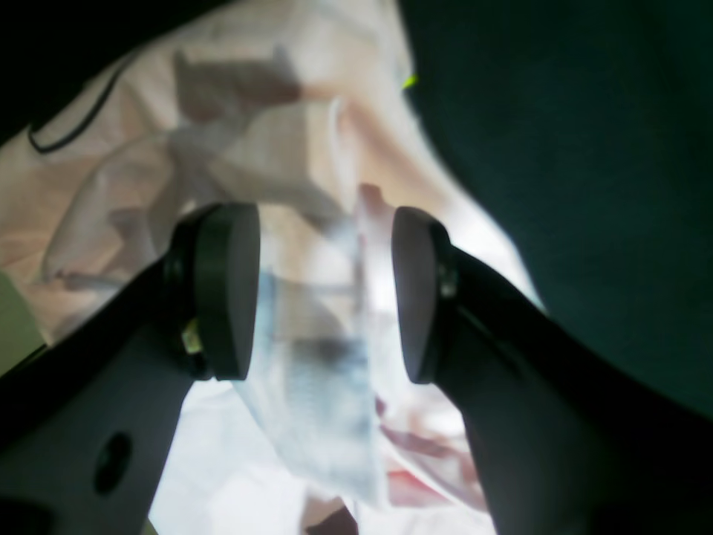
Compute the depth of point 698,113 in camera coordinates. Measure in millimetres. -> 135 mm
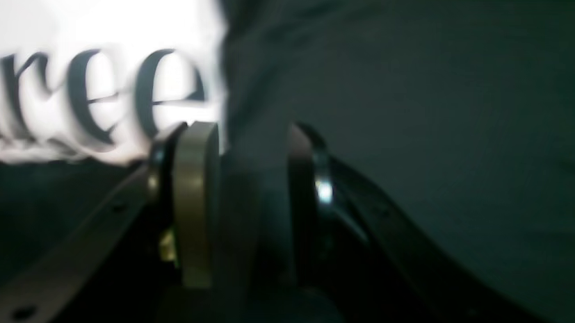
Compute the depth of point 42,209 in camera coordinates. Measure in millimetres. -> 246 mm
